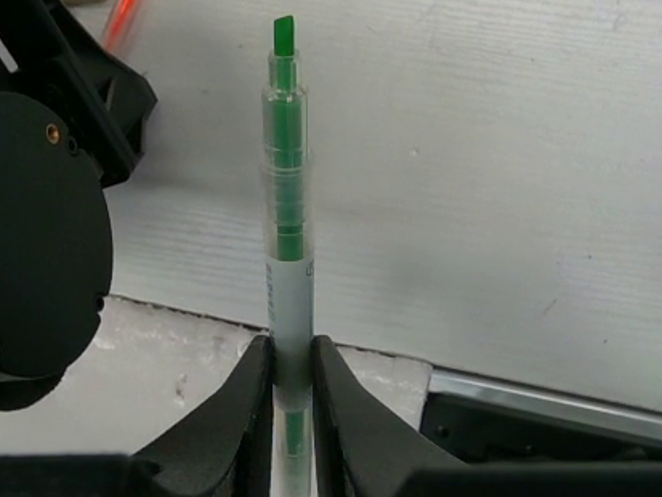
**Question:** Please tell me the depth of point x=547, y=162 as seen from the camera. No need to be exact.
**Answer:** 28 centimeters

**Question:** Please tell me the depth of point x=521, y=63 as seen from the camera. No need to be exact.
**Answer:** 27 centimeters

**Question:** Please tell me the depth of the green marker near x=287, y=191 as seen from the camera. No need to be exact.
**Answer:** 12 centimeters

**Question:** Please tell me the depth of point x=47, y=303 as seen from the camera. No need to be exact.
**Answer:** 12 centimeters

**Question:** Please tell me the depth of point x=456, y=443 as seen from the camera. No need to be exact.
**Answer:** 29 centimeters

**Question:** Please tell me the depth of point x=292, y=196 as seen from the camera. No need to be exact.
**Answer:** 12 centimeters

